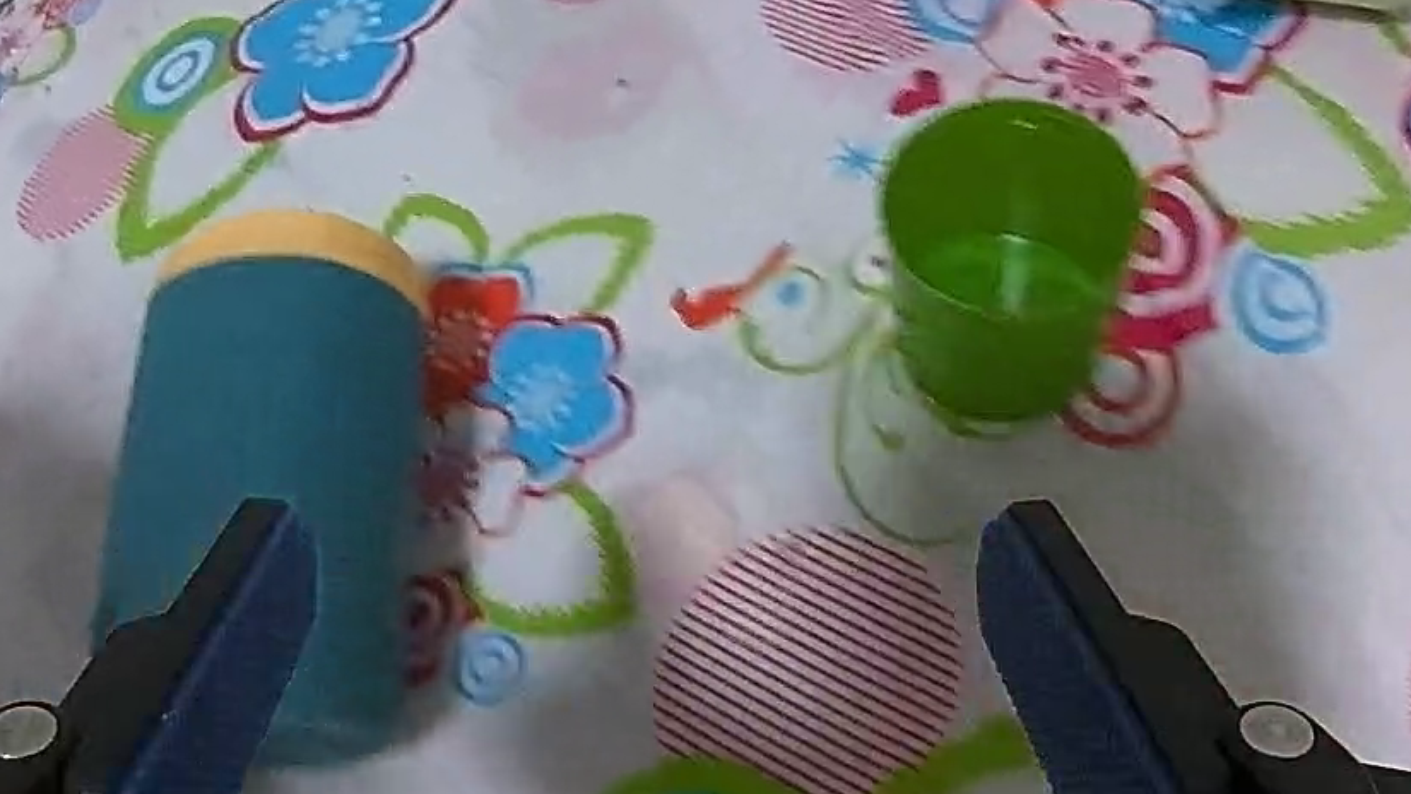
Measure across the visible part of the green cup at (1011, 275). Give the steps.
Physical size: about 6.6 cm
Endpoints: (1011, 100), (1011, 421)
Size in pixels = 421 - 100 = 321 px
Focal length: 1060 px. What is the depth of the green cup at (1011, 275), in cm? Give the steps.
Distance from the camera = focal length * physical size / size in pixels = 1060 * 6.6 / 321 = 21.8 cm
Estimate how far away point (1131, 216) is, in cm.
18.5
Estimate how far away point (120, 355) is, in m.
0.279
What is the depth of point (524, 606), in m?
0.211
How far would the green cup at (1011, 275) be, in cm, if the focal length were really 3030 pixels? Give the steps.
Distance from the camera = focal length * physical size / size in pixels = 3030 * 6.6 / 321 = 62.3 cm
